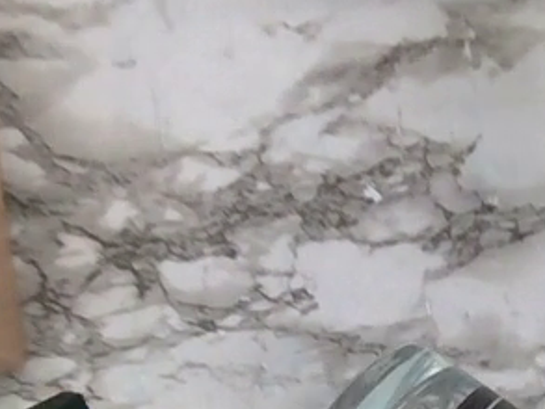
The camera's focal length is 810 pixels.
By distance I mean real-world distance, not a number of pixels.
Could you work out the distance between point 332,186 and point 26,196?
Approx. 13.3 cm.
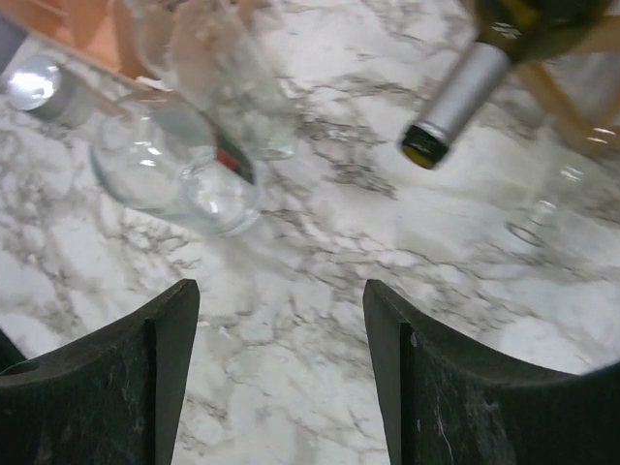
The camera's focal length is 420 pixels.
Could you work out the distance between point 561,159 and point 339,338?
Approx. 24.6 cm.
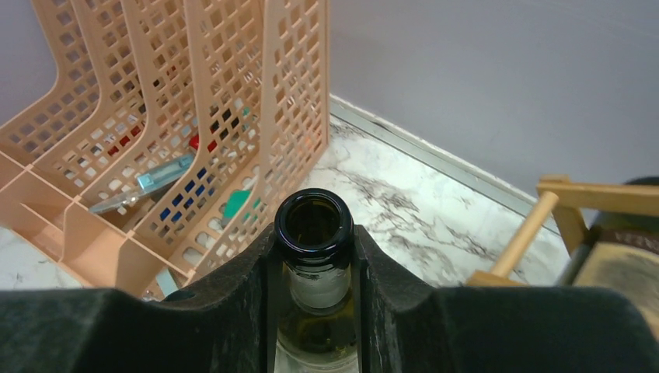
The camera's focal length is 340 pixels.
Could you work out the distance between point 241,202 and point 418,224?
Approx. 22.6 cm.
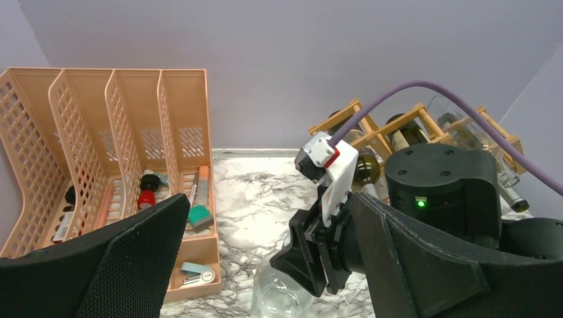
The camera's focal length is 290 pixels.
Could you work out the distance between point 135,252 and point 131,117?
Approx. 56.7 cm.
